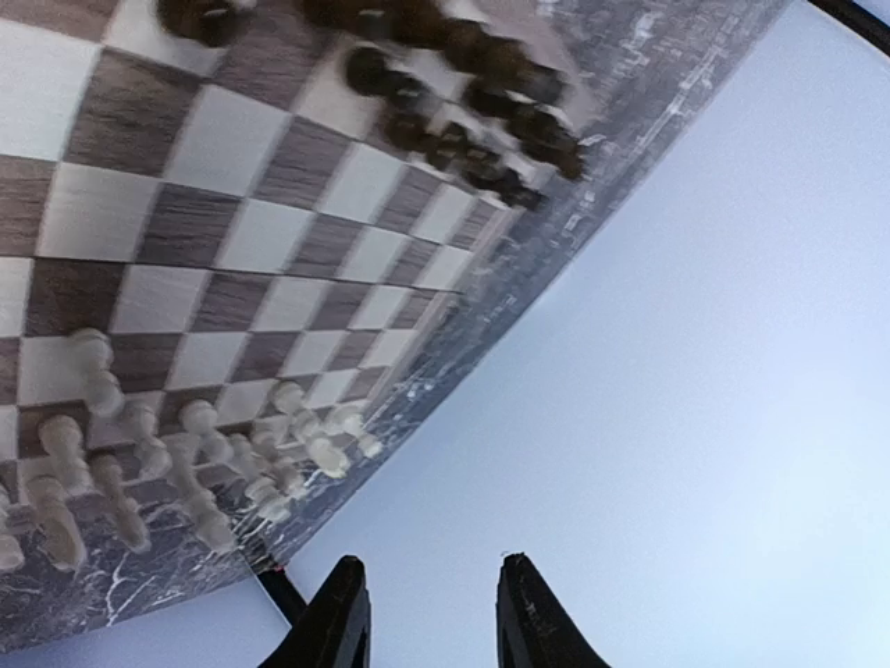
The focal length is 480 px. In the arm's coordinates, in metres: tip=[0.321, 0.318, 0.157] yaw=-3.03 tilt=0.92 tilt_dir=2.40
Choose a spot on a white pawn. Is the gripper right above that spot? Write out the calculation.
White pawn: pixel (60, 434)
Going straight down, the gripper lands at: (188, 252)
Gap right in the image: about -0.077 m
Gap up in the image: about -0.022 m
Image right, in the arm's axes = (cos(yaw), sin(yaw)) = (cos(-3.03), sin(-3.03)) = (-0.994, -0.111)
Image up, in the arm's axes = (-sin(yaw), cos(yaw)) = (0.111, -0.994)
Move = gap right * image right + gap up * image up = -0.077 * (-0.994, -0.111) + (-0.022) * (0.111, -0.994) = (0.074, 0.030) m
Goal = tip + move = (0.321, 0.318) + (0.074, 0.030) = (0.395, 0.348) m
Length of the move = sqrt(0.074^2 + 0.030^2) = 0.080 m
Lined up (within 0.02 m)? 0.080 >= 0.02, so no
